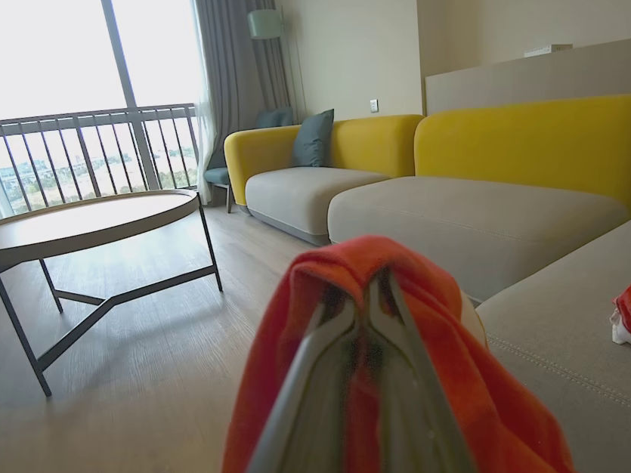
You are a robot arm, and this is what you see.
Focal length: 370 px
Comparing how far pixel (462,248) and pixel (92,292) are from the camera, the nearer is pixel (462,248).
Taking depth into account, pixel (462,248) and pixel (393,18) are 1.76 metres apart.
The depth gap between pixel (508,122) and the farther pixel (417,120) is 0.58 metres.
Between pixel (217,375) and pixel (354,150), the one closer to the camera is pixel (217,375).
In camera coordinates, pixel (393,18) has a depth of 2.16 metres.
